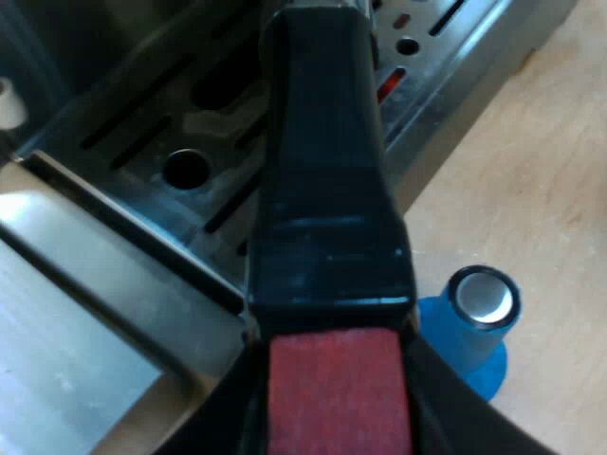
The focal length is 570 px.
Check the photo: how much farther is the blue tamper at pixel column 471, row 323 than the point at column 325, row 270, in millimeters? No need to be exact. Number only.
101
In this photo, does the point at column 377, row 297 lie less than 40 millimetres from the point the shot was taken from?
no
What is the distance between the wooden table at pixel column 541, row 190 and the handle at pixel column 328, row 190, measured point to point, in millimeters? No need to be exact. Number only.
232
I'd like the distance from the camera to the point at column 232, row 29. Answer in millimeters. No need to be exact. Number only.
270
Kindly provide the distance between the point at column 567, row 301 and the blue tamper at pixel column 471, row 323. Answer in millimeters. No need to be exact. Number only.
102
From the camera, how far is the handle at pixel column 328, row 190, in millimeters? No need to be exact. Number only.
97
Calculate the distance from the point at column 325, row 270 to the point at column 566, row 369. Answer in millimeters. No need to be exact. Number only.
203
